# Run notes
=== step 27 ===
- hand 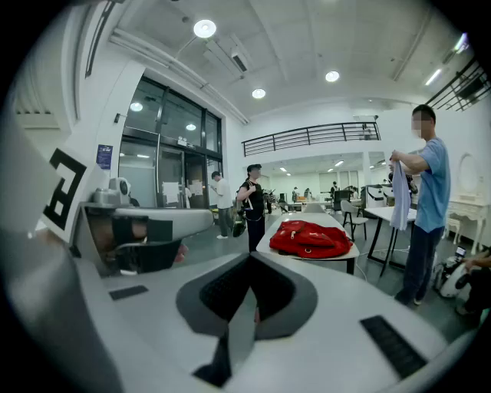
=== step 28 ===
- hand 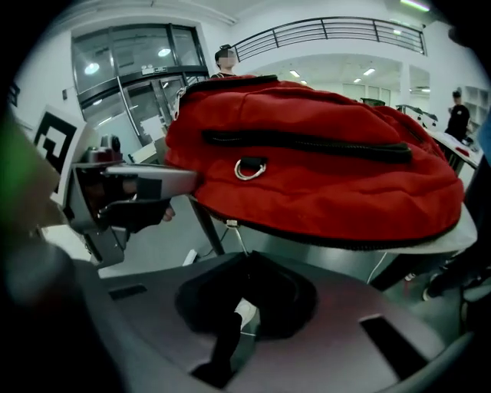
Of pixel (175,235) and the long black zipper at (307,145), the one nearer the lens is the long black zipper at (307,145).
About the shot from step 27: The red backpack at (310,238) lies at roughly two feet from the camera.
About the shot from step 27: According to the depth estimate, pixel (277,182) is twenty-three feet from the camera.
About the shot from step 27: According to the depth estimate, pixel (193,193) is eleven feet from the camera.
